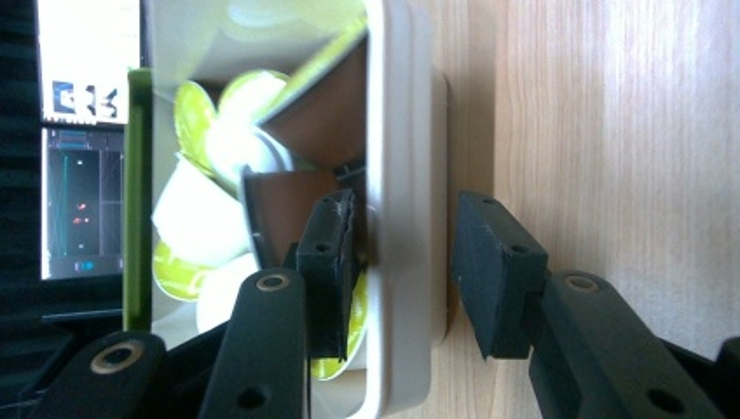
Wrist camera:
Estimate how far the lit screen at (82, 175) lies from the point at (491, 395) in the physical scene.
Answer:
Just about 6.0 ft.
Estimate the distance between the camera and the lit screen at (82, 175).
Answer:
Close to 5.0 ft.
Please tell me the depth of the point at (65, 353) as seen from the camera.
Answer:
4.5 ft.
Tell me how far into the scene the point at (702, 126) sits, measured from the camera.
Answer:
0.3 ft or so.
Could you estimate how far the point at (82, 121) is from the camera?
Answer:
It's roughly 5.0 ft from the lens.
